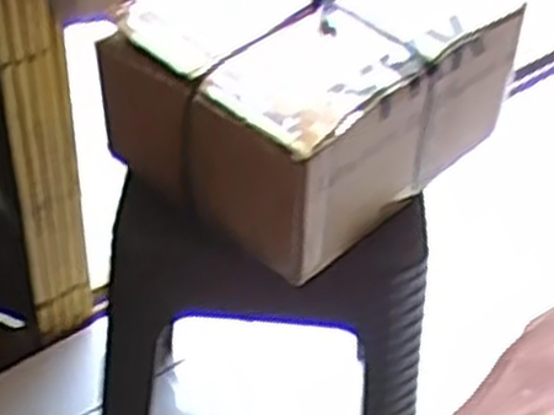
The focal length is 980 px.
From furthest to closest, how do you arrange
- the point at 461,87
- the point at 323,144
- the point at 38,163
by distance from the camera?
the point at 38,163 → the point at 461,87 → the point at 323,144

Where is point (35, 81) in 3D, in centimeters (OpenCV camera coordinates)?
(-27.8, -14.6, 111.5)

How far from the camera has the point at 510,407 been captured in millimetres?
247

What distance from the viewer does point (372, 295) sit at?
836 mm

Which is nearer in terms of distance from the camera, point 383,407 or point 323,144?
point 323,144

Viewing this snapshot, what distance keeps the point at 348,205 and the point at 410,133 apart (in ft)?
0.269

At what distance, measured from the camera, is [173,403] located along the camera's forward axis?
139.7cm

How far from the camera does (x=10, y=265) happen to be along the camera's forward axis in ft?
4.275

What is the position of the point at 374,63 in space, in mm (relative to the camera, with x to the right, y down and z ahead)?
(74, -112, 792)

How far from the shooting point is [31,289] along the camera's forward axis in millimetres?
1364

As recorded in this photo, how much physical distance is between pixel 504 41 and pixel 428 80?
0.324 feet

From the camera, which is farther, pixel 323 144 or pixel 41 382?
pixel 41 382

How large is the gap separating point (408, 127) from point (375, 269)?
12.2 centimetres

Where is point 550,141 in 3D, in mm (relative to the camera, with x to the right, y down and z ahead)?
(547, -129, 2074)

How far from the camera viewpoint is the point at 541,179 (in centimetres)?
209.4

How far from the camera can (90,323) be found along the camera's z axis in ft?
4.518

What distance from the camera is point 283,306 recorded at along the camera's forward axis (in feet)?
2.726

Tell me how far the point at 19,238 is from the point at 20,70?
0.946 ft

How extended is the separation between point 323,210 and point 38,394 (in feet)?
2.229

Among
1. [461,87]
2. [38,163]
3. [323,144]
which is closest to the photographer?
[323,144]

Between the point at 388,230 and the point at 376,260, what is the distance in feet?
0.105

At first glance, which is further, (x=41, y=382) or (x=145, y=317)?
(x=41, y=382)

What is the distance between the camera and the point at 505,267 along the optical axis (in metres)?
2.111
